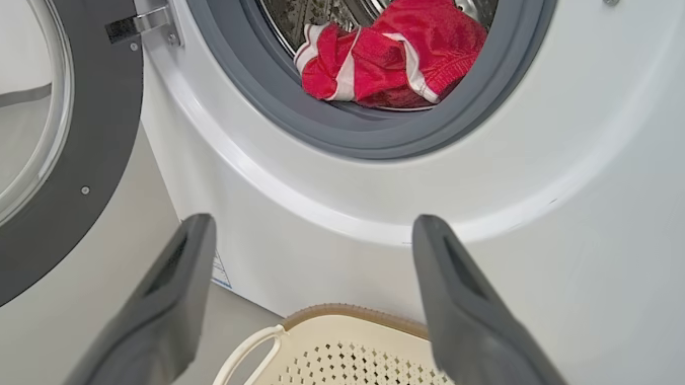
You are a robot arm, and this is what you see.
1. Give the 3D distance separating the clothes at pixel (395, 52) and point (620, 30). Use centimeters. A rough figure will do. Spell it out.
Twenty centimetres
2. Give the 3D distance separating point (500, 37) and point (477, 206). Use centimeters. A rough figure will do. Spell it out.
Fourteen centimetres
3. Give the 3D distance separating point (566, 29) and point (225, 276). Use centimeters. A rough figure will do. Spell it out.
Fifty-three centimetres
